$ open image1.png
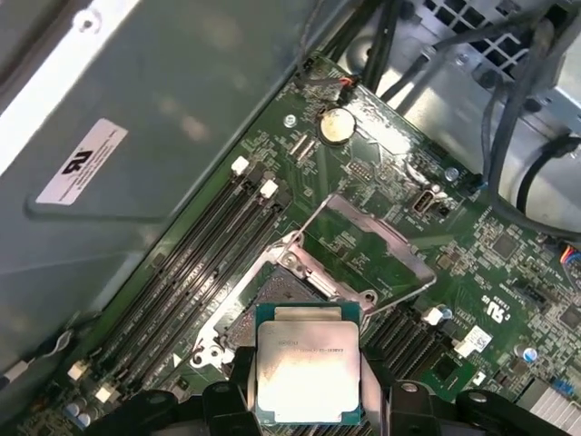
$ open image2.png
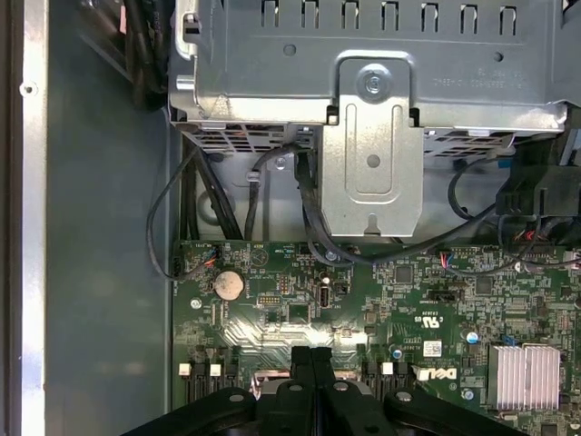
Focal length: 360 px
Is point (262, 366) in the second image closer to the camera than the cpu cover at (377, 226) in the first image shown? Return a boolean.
false
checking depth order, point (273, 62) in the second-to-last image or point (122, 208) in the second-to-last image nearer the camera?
point (122, 208) in the second-to-last image
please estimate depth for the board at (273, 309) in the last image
0.253 metres
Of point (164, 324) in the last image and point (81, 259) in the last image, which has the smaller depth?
point (81, 259) in the last image
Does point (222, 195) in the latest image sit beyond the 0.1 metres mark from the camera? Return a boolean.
true
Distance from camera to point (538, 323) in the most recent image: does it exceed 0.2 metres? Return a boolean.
true
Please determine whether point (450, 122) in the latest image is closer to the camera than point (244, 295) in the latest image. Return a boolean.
true
